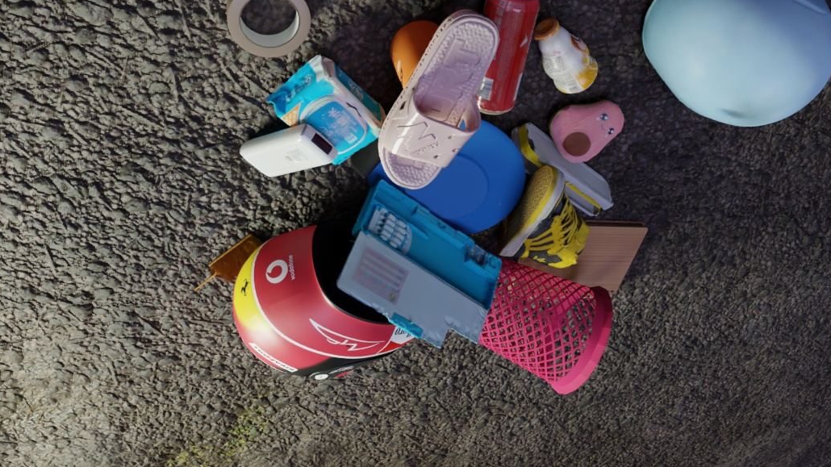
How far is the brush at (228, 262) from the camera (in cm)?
108.4
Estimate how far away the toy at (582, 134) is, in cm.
106.8
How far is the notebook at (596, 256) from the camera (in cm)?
126.9
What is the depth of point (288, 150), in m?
0.928
